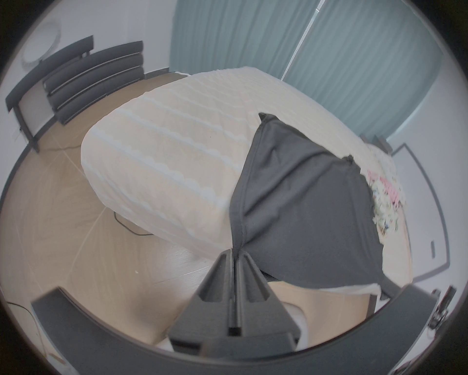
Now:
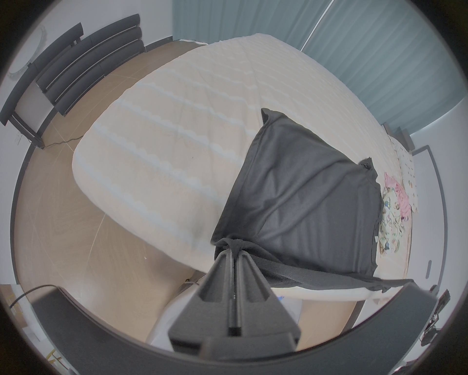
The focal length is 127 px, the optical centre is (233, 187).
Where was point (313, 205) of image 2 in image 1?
[312, 180]
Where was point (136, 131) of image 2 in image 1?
[159, 116]
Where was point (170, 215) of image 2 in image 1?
[191, 176]
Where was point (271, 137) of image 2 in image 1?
[269, 130]
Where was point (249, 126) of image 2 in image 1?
[251, 124]
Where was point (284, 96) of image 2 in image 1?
[273, 108]
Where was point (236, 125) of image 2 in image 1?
[241, 122]
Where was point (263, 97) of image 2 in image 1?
[257, 108]
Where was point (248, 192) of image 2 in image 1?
[259, 162]
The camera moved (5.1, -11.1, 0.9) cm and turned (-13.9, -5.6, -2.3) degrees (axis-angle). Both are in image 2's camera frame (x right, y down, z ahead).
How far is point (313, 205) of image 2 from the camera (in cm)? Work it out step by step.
Same point in image 1: (312, 180)
Lens distortion: too large to triangulate
Depth by eye: about 23.5 cm
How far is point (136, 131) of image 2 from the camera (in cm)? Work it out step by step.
Same point in image 1: (159, 116)
Lens distortion: too large to triangulate
Depth by eye: about 19.7 cm
